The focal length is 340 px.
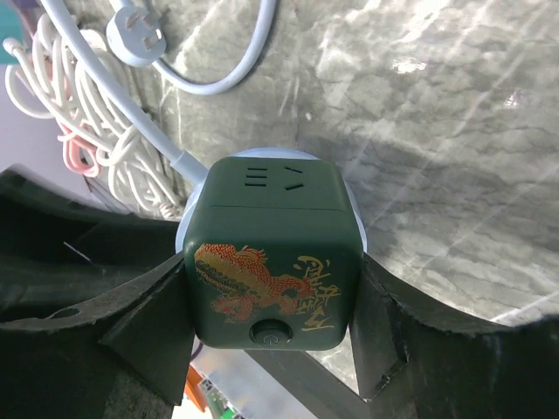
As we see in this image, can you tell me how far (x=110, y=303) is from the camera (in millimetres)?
83

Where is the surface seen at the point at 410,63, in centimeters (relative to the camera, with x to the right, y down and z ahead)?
(5.0, -5.8, 13.6)

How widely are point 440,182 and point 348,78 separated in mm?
64

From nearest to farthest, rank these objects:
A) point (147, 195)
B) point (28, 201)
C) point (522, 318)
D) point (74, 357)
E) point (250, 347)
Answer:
point (74, 357) < point (250, 347) < point (522, 318) < point (28, 201) < point (147, 195)

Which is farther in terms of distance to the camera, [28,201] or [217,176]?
[28,201]

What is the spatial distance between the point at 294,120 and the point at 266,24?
0.051 meters

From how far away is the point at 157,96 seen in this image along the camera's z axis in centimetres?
29.9

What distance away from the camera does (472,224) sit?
152 millimetres

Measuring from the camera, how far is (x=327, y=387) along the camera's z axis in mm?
350

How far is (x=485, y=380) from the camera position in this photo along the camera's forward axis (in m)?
0.047

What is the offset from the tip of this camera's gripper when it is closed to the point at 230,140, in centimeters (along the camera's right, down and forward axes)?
(-3.6, -6.9, 10.6)

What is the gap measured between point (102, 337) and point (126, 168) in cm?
29.6

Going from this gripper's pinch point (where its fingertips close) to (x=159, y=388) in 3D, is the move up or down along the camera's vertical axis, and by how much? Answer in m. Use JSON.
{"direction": "down", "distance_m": 0.033}

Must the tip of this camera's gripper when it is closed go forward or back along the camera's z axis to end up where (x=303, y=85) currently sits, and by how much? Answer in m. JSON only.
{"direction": "forward", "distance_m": 0.031}

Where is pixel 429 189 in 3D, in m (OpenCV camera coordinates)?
(0.067, -0.008, 0.159)

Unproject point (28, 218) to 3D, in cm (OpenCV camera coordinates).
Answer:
(-14.1, 0.6, 18.6)

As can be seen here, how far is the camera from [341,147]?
18.3cm

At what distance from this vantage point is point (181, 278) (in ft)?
0.373

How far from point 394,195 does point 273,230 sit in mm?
92

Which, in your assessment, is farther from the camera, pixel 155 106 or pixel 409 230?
pixel 155 106

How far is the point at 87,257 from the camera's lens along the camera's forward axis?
7.87 inches

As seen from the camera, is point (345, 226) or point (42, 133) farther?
point (42, 133)

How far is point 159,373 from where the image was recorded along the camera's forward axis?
3.79 inches

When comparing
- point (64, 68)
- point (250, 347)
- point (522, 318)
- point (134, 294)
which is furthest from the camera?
point (64, 68)

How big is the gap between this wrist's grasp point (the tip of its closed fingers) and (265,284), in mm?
41

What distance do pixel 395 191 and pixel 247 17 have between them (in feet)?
0.399

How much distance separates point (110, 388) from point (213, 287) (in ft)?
0.139
